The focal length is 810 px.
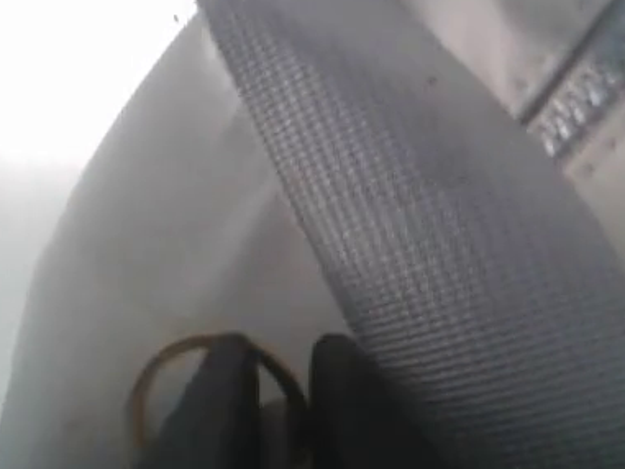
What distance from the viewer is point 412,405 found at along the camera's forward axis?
0.357ft

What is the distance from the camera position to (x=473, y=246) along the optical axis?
0.104m

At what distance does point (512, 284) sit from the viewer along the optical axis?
0.339 feet

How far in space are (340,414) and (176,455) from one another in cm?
2.0

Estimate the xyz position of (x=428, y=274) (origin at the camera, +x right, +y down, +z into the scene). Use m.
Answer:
(0.015, 0.005, 0.105)

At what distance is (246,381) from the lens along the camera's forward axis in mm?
103

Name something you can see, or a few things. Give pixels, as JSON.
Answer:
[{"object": "grey webbing strap", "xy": [397, 204]}, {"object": "thin brownish pull ring", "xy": [150, 377]}]

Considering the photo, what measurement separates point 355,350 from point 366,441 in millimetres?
24

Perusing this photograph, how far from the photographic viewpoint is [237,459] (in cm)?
8.9

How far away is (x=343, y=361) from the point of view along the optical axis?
0.107 meters

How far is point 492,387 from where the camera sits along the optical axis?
0.104 metres

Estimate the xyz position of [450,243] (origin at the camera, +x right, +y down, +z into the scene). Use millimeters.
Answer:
(17, 1, 104)

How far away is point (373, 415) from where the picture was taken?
0.307 feet

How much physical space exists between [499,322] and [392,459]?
0.088 ft
